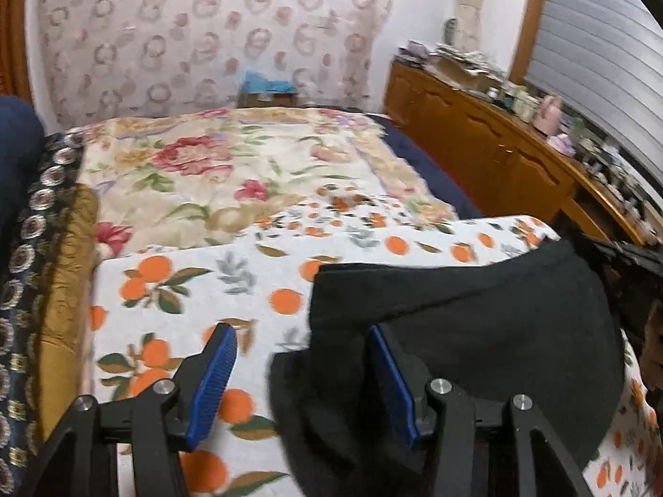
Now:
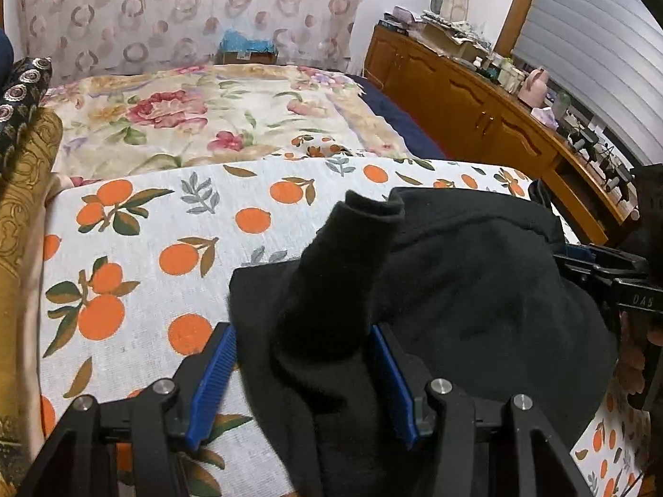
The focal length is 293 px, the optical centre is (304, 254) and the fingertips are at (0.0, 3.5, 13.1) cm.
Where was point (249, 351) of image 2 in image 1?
[286, 423]
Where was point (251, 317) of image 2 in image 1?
[287, 394]
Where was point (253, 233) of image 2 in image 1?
[286, 314]
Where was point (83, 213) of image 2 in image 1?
[127, 288]
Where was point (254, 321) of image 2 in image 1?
[289, 397]
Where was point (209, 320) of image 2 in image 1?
[251, 395]
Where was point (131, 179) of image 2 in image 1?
[170, 255]
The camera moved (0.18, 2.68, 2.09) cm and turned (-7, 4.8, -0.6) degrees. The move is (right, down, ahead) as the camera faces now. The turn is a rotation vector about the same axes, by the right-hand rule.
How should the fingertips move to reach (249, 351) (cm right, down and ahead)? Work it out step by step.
Same point in image 1: (286, 423)
Lens distortion: too large to triangulate
Estimated depth ≈ 11.8 cm
Right of the camera ≈ -2.3 cm
Down from the camera ≈ 4.1 cm
From the fingertips = (right, down, depth) - fingertips = (-2.3, 4.1, 11.8) - (0.0, 3.5, 13.1) = (-2.3, 0.6, -1.3) cm
Would closing now pinch that exact spot? maybe
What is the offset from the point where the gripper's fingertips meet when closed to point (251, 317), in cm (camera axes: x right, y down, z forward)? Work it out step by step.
Same point in image 1: (287, 394)
Lens distortion: too large to triangulate
Estimated depth ≈ 12.5 cm
Right of the camera = (x - centre x) × depth / focal length = (251 - 304) × 12.5 / 293 = -2.3 cm
Down from the camera = (y - centre y) × depth / focal length = (317 - 254) × 12.5 / 293 = 2.7 cm
From the fingertips = (right, down, depth) - fingertips = (-2.3, 2.7, 12.5) - (0.0, 3.5, 13.1) = (-2.3, -0.8, -0.6) cm
Would closing now pinch that exact spot? maybe
